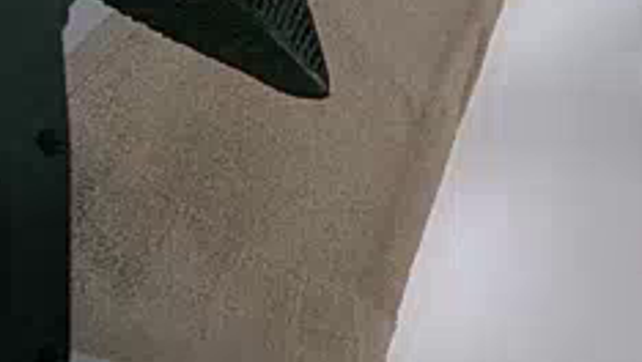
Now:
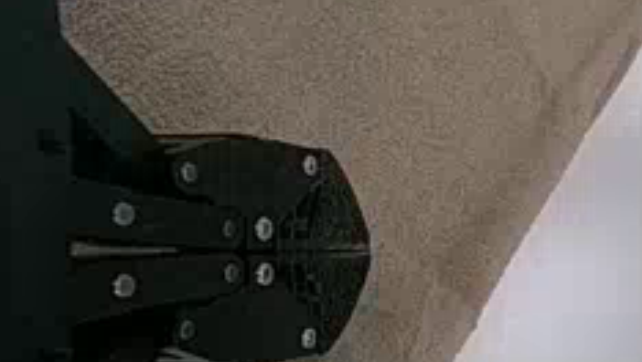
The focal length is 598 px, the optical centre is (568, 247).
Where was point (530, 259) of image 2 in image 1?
[435, 217]
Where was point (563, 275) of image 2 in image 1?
[465, 226]
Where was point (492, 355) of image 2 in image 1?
[418, 297]
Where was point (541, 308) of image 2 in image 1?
[451, 255]
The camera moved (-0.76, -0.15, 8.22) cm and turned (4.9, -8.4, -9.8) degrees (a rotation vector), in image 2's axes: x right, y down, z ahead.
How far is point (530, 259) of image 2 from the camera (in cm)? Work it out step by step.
Same point in image 1: (435, 217)
Lens distortion: small
With the camera's turn undone = (435, 217) rotated by (-4.9, 8.4, 9.8) degrees = (527, 254)
Parallax in y = 254 - 259 = -5 px, too small to triangulate
Depth by eye ≈ 31.0 cm
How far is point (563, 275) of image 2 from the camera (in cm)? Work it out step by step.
Same point in image 1: (465, 226)
Lens distortion: small
With the camera's turn undone = (465, 226) rotated by (-4.9, 8.4, 9.8) degrees = (554, 267)
Parallax in x = 554 - 563 = -9 px, too small to triangulate
Depth by eye ≈ 33.0 cm
